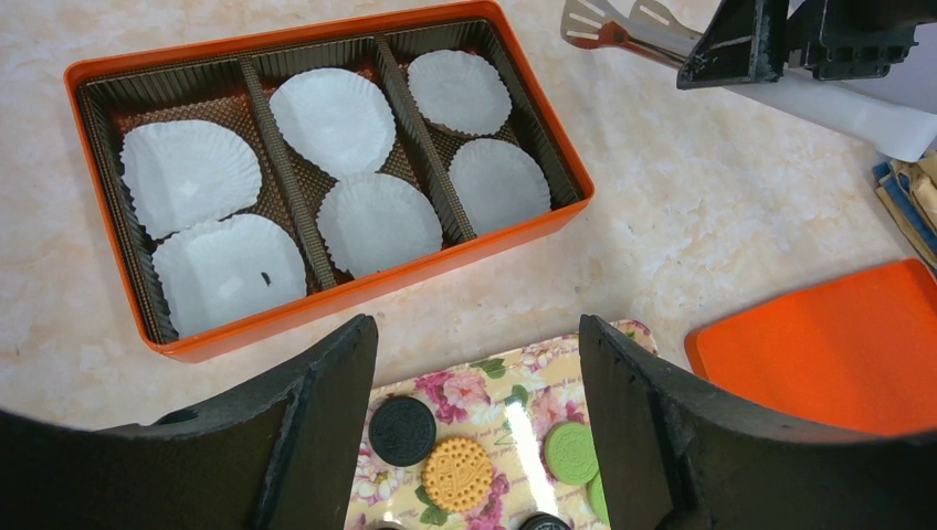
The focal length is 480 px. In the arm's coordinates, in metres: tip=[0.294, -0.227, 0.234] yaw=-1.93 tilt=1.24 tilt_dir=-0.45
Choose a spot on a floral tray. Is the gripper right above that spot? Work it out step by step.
Floral tray: at (498, 398)
Spot straight below the gripper: (400, 393)
Gap right in the image ≈ 0.075 m
Gap up in the image ≈ -0.001 m
Image right, in the arm's axes = (cos(yaw), sin(yaw)) = (cos(-1.93), sin(-1.93)) = (-0.352, -0.936)
Image up, in the arm's axes = (-sin(yaw), cos(yaw)) = (0.936, -0.352)
Move = gap right × image right + gap up × image up = 0.075 × (-0.352, -0.936) + (-0.001) × (0.936, -0.352) = (-0.027, -0.070) m
New position = tip + move = (0.294, -0.227) + (-0.027, -0.070) = (0.267, -0.297) m
Distance to move = √((-0.027)² + (-0.070)²) = 0.075 m
Lined up (within 0.02 m)? 0.075 ≥ 0.02, so no
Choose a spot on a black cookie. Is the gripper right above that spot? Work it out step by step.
Black cookie: at (401, 430)
Spot straight below the gripper: (400, 393)
Gap right in the image ≈ 0.002 m
Gap up in the image ≈ -0.025 m
Image right, in the arm's axes = (cos(yaw), sin(yaw)) = (cos(-1.93), sin(-1.93)) = (-0.352, -0.936)
Image up, in the arm's axes = (-sin(yaw), cos(yaw)) = (0.936, -0.352)
Move = gap right × image right + gap up × image up = 0.002 × (-0.352, -0.936) + (-0.025) × (0.936, -0.352) = (-0.024, 0.007) m
New position = tip + move = (0.294, -0.227) + (-0.024, 0.007) = (0.270, -0.220) m
Distance to move = √((-0.024)² + 0.007²) = 0.025 m
Lined up (within 0.02 m)? 0.025 ≥ 0.02, so no
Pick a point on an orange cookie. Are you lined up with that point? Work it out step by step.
Orange cookie: at (456, 472)
Spot straight below the gripper: (400, 393)
Gap right in the image ≈ 0.042 m
Gap up in the image ≈ -0.052 m
Image right, in the arm's axes = (cos(yaw), sin(yaw)) = (cos(-1.93), sin(-1.93)) = (-0.352, -0.936)
Image up, in the arm's axes = (-sin(yaw), cos(yaw)) = (0.936, -0.352)
Move = gap right × image right + gap up × image up = 0.042 × (-0.352, -0.936) + (-0.052) × (0.936, -0.352) = (-0.063, -0.021) m
New position = tip + move = (0.294, -0.227) + (-0.063, -0.021) = (0.231, -0.248) m
Distance to move = √((-0.063)² + (-0.021)²) = 0.066 m
Lined up (within 0.02 m)? 0.066 ≥ 0.02, so no
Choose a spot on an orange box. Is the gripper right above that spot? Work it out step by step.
Orange box: at (212, 77)
Spot straight below the gripper: (400, 393)
Gap right in the image ≈ -0.155 m
Gap up in the image ≈ 0.220 m
Image right, in the arm's axes = (cos(yaw), sin(yaw)) = (cos(-1.93), sin(-1.93)) = (-0.352, -0.936)
Image up, in the arm's axes = (-sin(yaw), cos(yaw)) = (0.936, -0.352)
Move = gap right × image right + gap up × image up = -0.155 × (-0.352, -0.936) + 0.220 × (0.936, -0.352) = (0.260, 0.068) m
New position = tip + move = (0.294, -0.227) + (0.260, 0.068) = (0.554, -0.159) m
Distance to move = √(0.260² + 0.068²) = 0.269 m
Lined up (within 0.02 m)? 0.269 ≥ 0.02, so no
